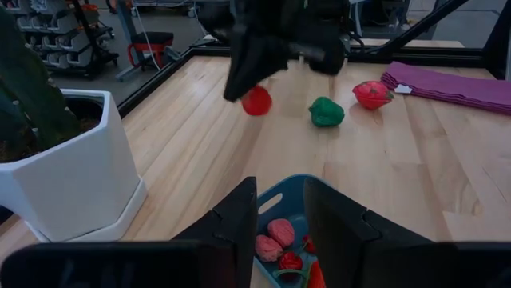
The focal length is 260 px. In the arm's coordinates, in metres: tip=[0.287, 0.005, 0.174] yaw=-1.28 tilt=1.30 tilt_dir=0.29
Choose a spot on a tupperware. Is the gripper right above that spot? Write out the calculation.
Tupperware: pixel (275, 210)
Spot straight below the gripper: below the picture
Gap right in the picture: about 0.007 m
Gap up in the picture: about 0.110 m
Picture right, in the arm's axes = (cos(yaw), sin(yaw)) = (cos(-1.28), sin(-1.28)) = (0.287, -0.958)
Picture up, in the arm's axes = (-sin(yaw), cos(yaw)) = (0.958, 0.287)
Move = gap right * picture right + gap up * picture up = 0.007 * (0.287, -0.958) + 0.110 * (0.958, 0.287) = (0.107, 0.025) m
Target = tip + move = (0.287, 0.005) + (0.107, 0.025) = (0.394, 0.030) m
Distance to move = sqrt(0.107^2 + 0.025^2) = 0.110 m
Lined up (within 0.02 m)? 0.110 >= 0.02, so no
